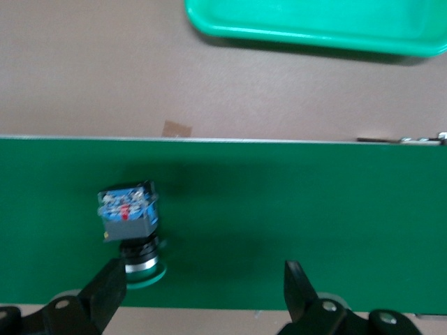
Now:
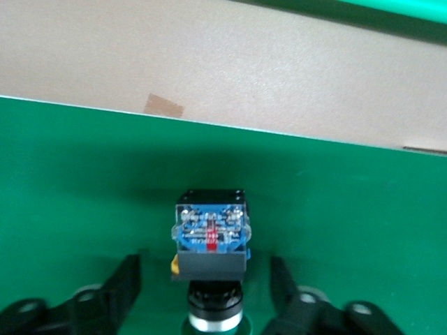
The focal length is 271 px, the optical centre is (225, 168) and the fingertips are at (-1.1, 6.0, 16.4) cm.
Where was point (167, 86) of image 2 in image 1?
[178, 113]
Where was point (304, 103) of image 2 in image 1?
[280, 114]
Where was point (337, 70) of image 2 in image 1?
[302, 88]
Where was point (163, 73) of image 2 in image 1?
[174, 104]
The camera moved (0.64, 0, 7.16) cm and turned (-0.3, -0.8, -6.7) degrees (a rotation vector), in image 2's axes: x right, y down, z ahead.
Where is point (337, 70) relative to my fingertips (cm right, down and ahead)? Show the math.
Match in image 1: (302, 88)
Lens distortion: small
Corrected for the turn = (302, 88) rotated by (0.3, 0.8, 6.7) degrees = (315, 96)
Parallax in y = 96 - 70 = 26 px
Pixels from centre = 96 - 168 = -72 px
Depth = (focal length * move down - pixels from centre * move ahead) / parallax = (271 * 0 - (-72) * 7.16) / 26 = (0 - (-515.52)) / 26 = 515.52 / 26 = 19.8 cm
Right of the camera ~ 8.3 cm
Down from the camera ~ -7.3 cm
Offset = (right, down, depth) - fingertips = (8.3, -7.3, 19.8) - (-1.1, 6.0, 16.4) = (9.4, -13.3, 3.4) cm
Would closing now pinch that exact spot? no
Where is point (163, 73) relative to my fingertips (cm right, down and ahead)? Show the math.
Match in image 1: (174, 104)
Lens distortion: small
Corrected for the turn = (174, 104) rotated by (0.3, 0.8, 6.7) degrees = (186, 97)
Parallax in y = 97 - 73 = 24 px
Pixels from centre = 97 - 168 = -71 px
Depth = (focal length * move down - pixels from centre * move ahead) / parallax = (271 * 0 - (-71) * 7.16) / 24 = (0 - (-508.36)) / 24 = 508.36 / 24 = 21.2 cm
Right of the camera = (x - centre x) * depth / focal length = (163 - 225) * 21.2 / 271 = -4.9 cm
Down from the camera = (y - centre y) * depth / focal length = (73 - 168) * 21.2 / 271 = -7.4 cm
Offset = (right, down, depth) - fingertips = (-4.9, -7.4, 21.2) - (-1.1, 6.0, 16.4) = (-3.8, -13.4, 4.8) cm
Would closing now pinch that exact spot? no
